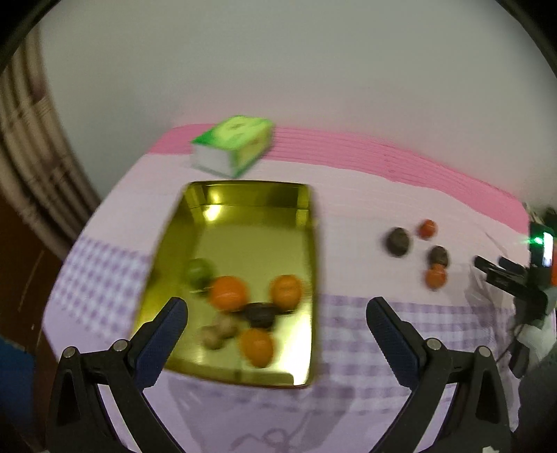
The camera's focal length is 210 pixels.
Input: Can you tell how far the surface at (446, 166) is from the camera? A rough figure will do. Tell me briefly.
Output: Estimated at 43 centimetres.
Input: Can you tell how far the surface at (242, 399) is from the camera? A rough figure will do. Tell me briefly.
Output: Estimated at 17 centimetres.
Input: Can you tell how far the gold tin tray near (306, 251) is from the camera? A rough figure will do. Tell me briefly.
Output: Estimated at 27 centimetres.
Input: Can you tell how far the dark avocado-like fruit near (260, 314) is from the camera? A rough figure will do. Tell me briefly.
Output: Estimated at 19 centimetres.
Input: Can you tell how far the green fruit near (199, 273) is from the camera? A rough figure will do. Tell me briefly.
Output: Estimated at 22 centimetres.
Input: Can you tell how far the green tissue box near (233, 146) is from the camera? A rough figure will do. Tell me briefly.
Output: Estimated at 31 centimetres.
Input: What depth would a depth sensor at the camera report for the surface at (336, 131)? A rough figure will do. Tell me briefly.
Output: Somewhere near 46 centimetres.
